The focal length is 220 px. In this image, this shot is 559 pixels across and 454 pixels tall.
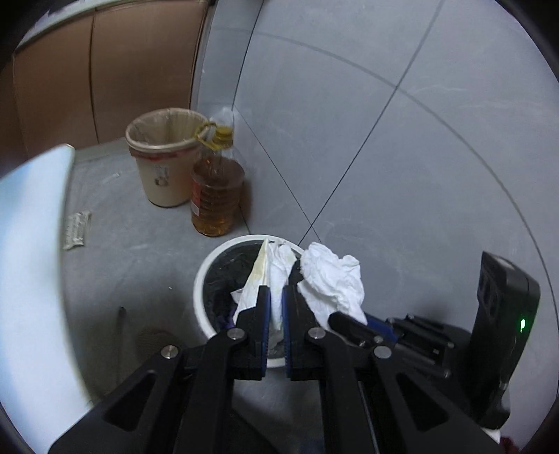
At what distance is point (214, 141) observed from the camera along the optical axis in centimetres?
46.8

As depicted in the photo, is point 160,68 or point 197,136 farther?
point 160,68

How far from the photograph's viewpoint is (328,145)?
13.17 inches

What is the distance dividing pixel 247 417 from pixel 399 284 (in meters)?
0.496

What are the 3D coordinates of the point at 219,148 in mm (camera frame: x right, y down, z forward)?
(-137, -209, 475)

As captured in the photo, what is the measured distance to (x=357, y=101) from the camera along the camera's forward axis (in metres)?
0.255

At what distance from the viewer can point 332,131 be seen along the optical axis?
0.319 metres

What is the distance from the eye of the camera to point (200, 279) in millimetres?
332

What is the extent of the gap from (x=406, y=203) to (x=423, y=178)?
0.132 feet

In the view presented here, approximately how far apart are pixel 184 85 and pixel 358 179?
0.835m

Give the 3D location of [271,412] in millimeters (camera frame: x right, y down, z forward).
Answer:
(-12, 472, 426)

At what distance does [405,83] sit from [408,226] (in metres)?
0.186

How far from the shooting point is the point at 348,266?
18.5 cm

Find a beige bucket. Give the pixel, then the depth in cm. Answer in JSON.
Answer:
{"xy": [167, 157], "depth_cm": 51.2}

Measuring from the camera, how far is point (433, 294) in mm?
210

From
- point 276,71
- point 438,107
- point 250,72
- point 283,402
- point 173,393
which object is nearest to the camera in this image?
point 173,393

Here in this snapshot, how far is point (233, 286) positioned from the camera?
500 mm

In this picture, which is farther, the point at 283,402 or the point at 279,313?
the point at 283,402
